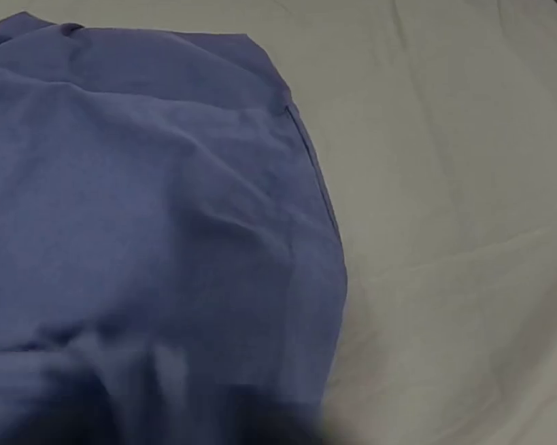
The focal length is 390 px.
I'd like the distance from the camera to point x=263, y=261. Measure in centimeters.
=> approximately 20.3 centimeters
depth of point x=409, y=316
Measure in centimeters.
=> approximately 17.3 centimeters
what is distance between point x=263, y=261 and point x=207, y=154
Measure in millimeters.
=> approximately 76 millimeters
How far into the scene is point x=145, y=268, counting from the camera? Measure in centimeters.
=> approximately 19.2 centimeters
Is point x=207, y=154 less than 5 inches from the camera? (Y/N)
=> N
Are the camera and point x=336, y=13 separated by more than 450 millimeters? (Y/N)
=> N
